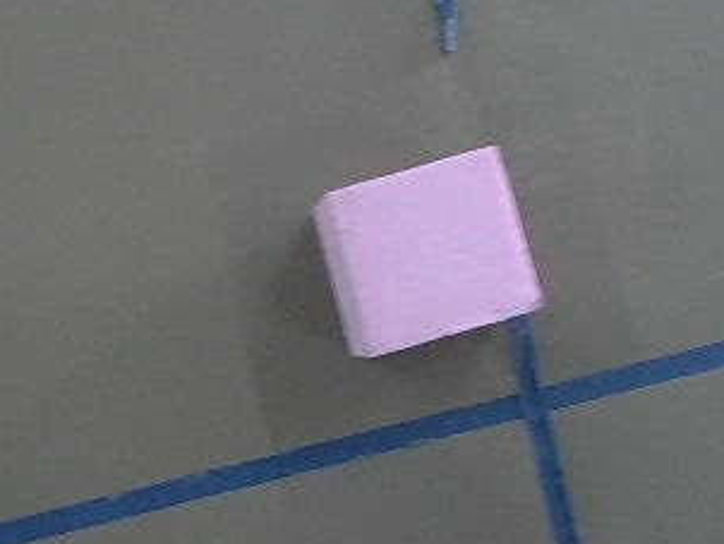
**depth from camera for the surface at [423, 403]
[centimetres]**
44.5 centimetres.

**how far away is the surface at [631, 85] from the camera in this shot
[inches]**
18.3 inches.

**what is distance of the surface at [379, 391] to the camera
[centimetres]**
44.4 centimetres.

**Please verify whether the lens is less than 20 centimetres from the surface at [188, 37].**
No.

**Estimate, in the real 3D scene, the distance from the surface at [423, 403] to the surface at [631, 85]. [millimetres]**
158 millimetres.

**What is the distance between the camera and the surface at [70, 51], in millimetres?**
439 millimetres.

